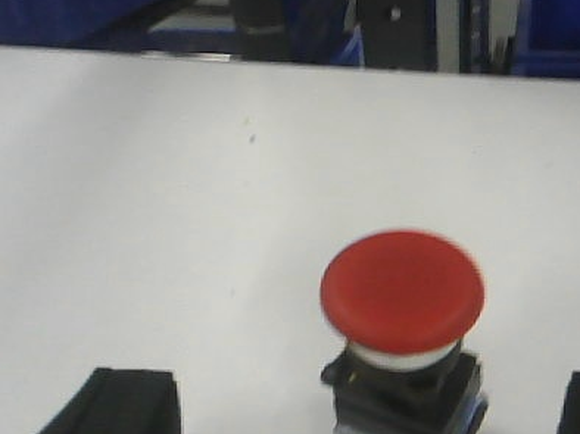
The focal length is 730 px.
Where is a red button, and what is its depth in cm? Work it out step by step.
Location: (401, 292)
Edges: (321, 292), (483, 292)
Apparent span = 483 - 321 = 162 px
Real span ≈ 3.3 cm
Depth = focal length · real span / apparent span = 730 · 3.3 / 162 = 14.9 cm
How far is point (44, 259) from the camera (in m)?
0.281
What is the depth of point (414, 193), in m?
0.289
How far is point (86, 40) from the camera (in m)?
0.524
